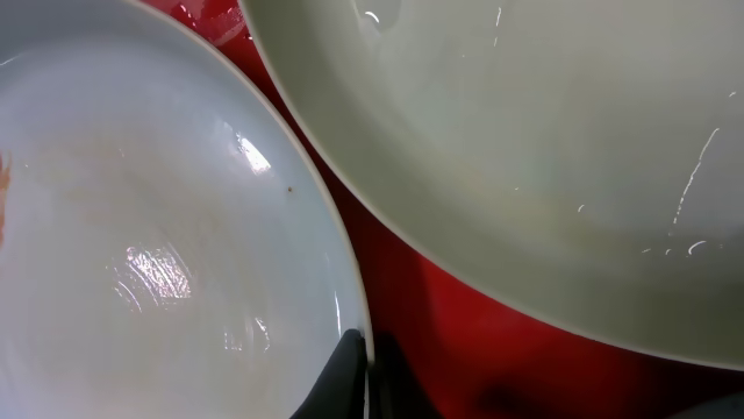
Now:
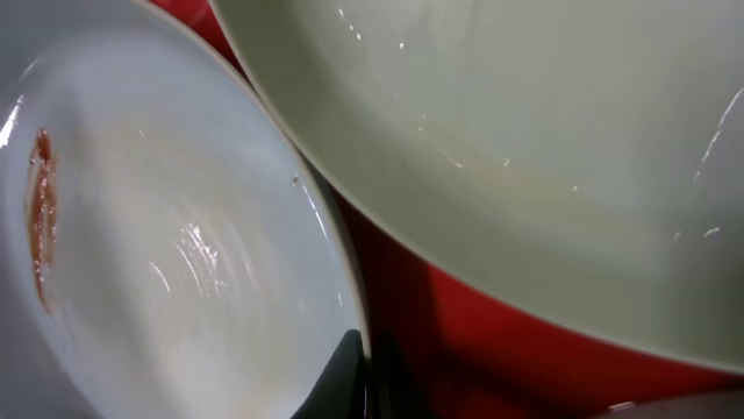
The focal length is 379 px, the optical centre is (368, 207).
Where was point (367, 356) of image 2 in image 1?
on the gripper
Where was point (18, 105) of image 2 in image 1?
out of view
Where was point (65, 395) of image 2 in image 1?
out of view
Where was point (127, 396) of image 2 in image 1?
out of view
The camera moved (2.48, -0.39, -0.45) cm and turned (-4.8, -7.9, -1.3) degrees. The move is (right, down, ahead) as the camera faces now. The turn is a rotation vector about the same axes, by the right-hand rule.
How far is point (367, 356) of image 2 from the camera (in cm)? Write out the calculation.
Match in image 1: it moves with the camera, so can't triangulate
Depth ≈ 8.7 cm
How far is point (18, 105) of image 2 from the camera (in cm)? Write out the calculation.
Match in image 1: out of view, so can't triangulate
Depth ≈ 12.6 cm
